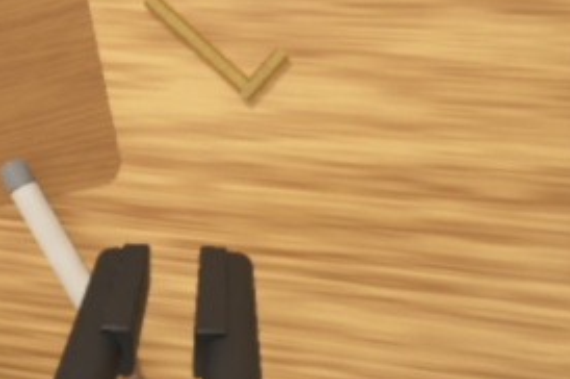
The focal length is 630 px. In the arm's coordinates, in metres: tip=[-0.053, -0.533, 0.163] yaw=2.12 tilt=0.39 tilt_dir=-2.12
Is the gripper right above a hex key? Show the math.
Hex key: pixel (215, 55)
Going straight down, the gripper lands at: (227, 223)
Gap right in the picture ≈ -0.007 m
Gap up in the picture ≈ 0.067 m
Picture right, in the arm's axes = (cos(yaw), sin(yaw)) = (cos(2.12), sin(2.12)) = (-0.522, 0.853)
Picture up, in the arm's axes = (-sin(yaw), cos(yaw)) = (-0.853, -0.522)
Move = gap right × picture right + gap up × picture up = -0.007 × (-0.522, 0.853) + 0.067 × (-0.853, -0.522) = (-0.053, -0.041) m
Target = tip + move = (-0.053, -0.533) + (-0.053, -0.041) = (-0.106, -0.574) m
Distance to move = √((-0.053)² + (-0.041)²) = 0.067 m
Lined up (within 0.02 m)? 0.067 ≥ 0.02, so no
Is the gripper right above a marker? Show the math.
Marker: pixel (55, 244)
Going straight down, the gripper lands at: (227, 223)
Gap right in the picture ≈ -0.071 m
Gap up in the picture ≈ -0.012 m
Picture right, in the arm's axes = (cos(yaw), sin(yaw)) = (cos(2.12), sin(2.12)) = (-0.522, 0.853)
Picture up, in the arm's axes = (-sin(yaw), cos(yaw)) = (-0.853, -0.522)
Move = gap right × picture right + gap up × picture up = -0.071 × (-0.522, 0.853) + (-0.012) × (-0.853, -0.522) = (0.047, -0.054) m
Target = tip + move = (-0.053, -0.533) + (0.047, -0.054) = (-0.006, -0.587) m
Distance to move = √(0.047² + (-0.054)²) = 0.072 m
Lined up (within 0.02 m)? 0.072 ≥ 0.02, so no
